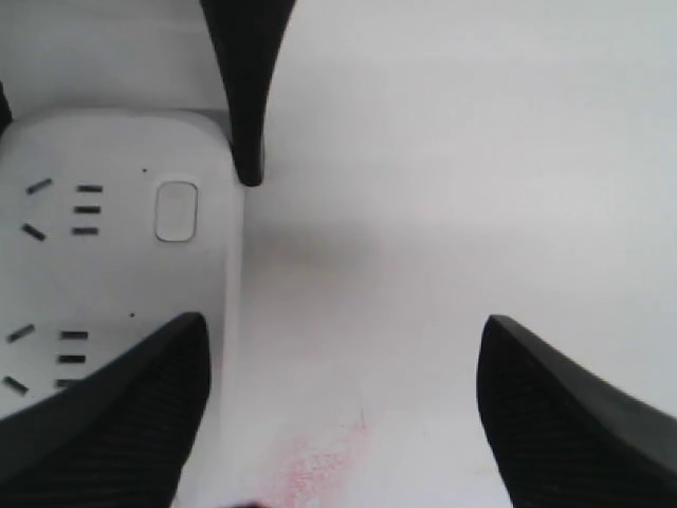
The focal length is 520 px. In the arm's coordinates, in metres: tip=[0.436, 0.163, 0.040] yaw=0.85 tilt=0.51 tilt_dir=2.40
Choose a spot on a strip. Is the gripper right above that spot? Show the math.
Strip: at (115, 265)
Where the gripper would land: (335, 356)
Gap right in the image: about -0.063 m
Gap up in the image: about 0.027 m
Image right, in the arm's axes = (cos(yaw), sin(yaw)) = (cos(0.85), sin(0.85)) = (0.660, 0.751)
Image up, in the arm's axes = (-sin(yaw), cos(yaw)) = (-0.751, 0.660)
Move = gap right * image right + gap up * image up = -0.063 * (0.660, 0.751) + 0.027 * (-0.751, 0.660) = (-0.062, -0.029) m
Goal = tip + move = (0.436, 0.163) + (-0.062, -0.029) = (0.374, 0.134) m
Distance to move = sqrt((-0.062)^2 + (-0.029)^2) = 0.068 m
Lined up (within 0.02 m)? 0.068 >= 0.02, so no
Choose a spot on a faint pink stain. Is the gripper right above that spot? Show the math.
Faint pink stain: at (316, 461)
Where the gripper would land: (335, 356)
Gap right in the image: about -0.006 m
Gap up in the image: about -0.033 m
Image right, in the arm's axes = (cos(yaw), sin(yaw)) = (cos(0.85), sin(0.85)) = (0.660, 0.751)
Image up, in the arm's axes = (-sin(yaw), cos(yaw)) = (-0.751, 0.660)
Move = gap right * image right + gap up * image up = -0.006 * (0.660, 0.751) + (-0.033) * (-0.751, 0.660) = (0.021, -0.026) m
Goal = tip + move = (0.436, 0.163) + (0.021, -0.026) = (0.457, 0.137) m
Distance to move = sqrt(0.021^2 + (-0.026)^2) = 0.033 m
Lined up (within 0.02 m)? 0.033 >= 0.02, so no
